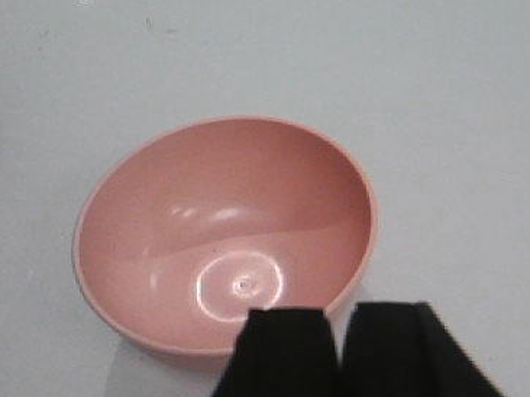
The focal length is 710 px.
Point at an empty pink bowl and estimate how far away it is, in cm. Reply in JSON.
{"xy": [228, 233], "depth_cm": 36.8}
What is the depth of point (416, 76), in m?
0.475
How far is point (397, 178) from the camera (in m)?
0.412
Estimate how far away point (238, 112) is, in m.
0.458
